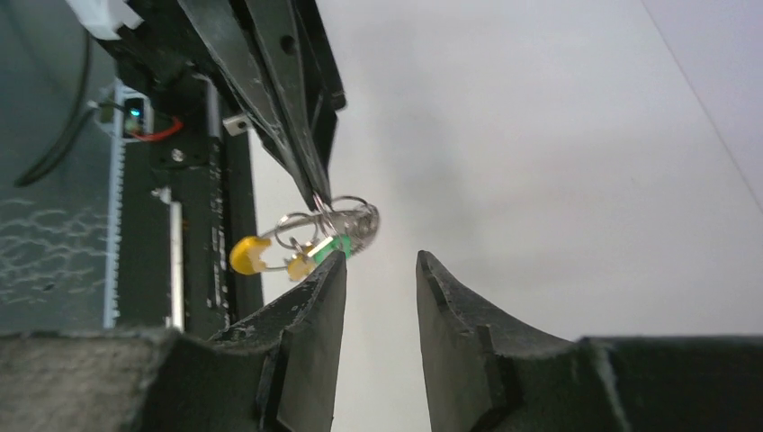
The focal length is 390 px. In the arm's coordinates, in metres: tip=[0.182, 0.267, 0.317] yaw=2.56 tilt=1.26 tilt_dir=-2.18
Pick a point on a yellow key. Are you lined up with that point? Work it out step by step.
Yellow key: at (247, 249)
Going straight down, the gripper lands at: (363, 330)
Error right in the image ≈ -0.069 m
Error up in the image ≈ 0.024 m
Image right, in the arm's axes = (cos(yaw), sin(yaw)) = (cos(2.56), sin(2.56)) = (-0.836, 0.549)
Image up, in the arm's axes = (-sin(yaw), cos(yaw)) = (-0.549, -0.836)
Move = error right × image right + error up × image up = -0.069 × (-0.836, 0.549) + 0.024 × (-0.549, -0.836) = (0.045, -0.058) m
New position = tip + move = (0.182, 0.267) + (0.045, -0.058) = (0.227, 0.209) m
Distance to move = √(0.045² + (-0.058)²) = 0.073 m
Lined up (within 0.02 m)? 0.073 ≥ 0.02, so no
